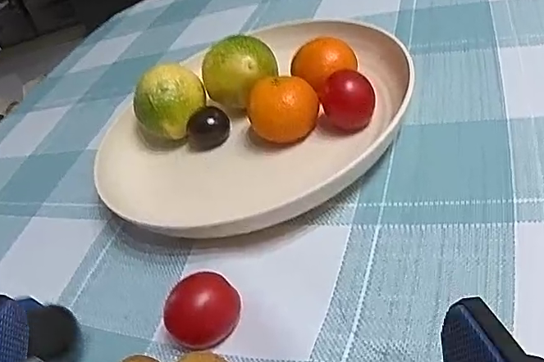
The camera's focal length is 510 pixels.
Of the pair the plate near (249, 184) and the red tomato-like fruit near (203, 306), the one farther out is the plate.
Taking depth into account, the red tomato-like fruit near (203, 306) and the plate near (249, 184) are 0.094 meters apart.
A gripper closing on the red tomato-like fruit near (203, 306) needs an opening of about 0.031 meters.
